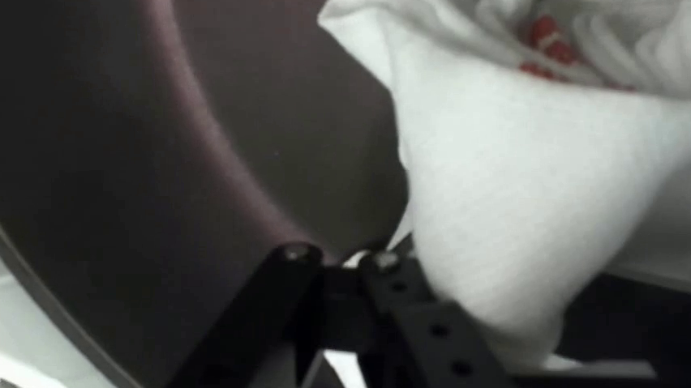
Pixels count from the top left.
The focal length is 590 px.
The nearer to the camera, of the spot at x=534, y=212 and the spot at x=53, y=203, is the spot at x=534, y=212.
Along the camera's viewing axis, the spot at x=530, y=129 is 11.1 centimeters out.
Taking depth into account, the spot at x=172, y=125 and the spot at x=448, y=359 are 12.9 centimeters apart.
The vector from the spot at x=530, y=129 to the spot at x=332, y=44 has a length of 7.2 centimeters.
Relative to the camera, the spot at x=93, y=23 sits at a depth of 17.0 centimeters.
As the crow flies, the spot at x=93, y=23 to the spot at x=53, y=203 is 5.3 centimeters.
Measured from the camera, the closer of the spot at x=172, y=125 and the spot at x=332, y=44 is the spot at x=332, y=44.
